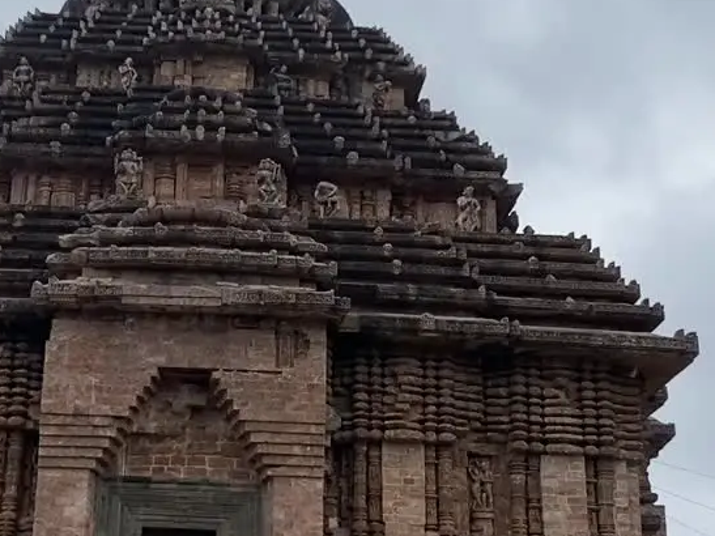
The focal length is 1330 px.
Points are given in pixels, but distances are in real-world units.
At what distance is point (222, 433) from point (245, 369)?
76 cm

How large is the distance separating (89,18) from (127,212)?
7.82 meters

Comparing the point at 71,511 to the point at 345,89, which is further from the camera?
the point at 345,89

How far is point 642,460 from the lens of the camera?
16821 mm

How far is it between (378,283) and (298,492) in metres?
3.38

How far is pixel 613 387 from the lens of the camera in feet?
55.3

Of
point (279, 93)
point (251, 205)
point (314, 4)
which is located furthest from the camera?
point (314, 4)

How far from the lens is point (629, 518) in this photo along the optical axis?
16.2 meters

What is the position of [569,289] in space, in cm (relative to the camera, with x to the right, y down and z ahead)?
(267, 27, 1722)

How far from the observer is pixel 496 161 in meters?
20.3

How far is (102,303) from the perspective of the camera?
14861 millimetres

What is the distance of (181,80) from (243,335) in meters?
7.80

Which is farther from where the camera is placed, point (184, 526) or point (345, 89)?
point (345, 89)

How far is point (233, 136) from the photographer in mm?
18322

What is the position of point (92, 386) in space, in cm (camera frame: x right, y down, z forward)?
(-295, 132, 1465)

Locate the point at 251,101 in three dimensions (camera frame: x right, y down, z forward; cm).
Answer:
(-160, -252, 2003)

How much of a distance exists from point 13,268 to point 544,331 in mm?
6530

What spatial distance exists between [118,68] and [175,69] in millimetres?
1116

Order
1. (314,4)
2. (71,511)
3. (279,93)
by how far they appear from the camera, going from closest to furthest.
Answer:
1. (71,511)
2. (279,93)
3. (314,4)

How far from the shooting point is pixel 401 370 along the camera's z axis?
1619 centimetres

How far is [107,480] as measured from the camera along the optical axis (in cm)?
1456

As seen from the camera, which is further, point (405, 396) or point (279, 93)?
point (279, 93)

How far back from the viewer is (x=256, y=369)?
587 inches
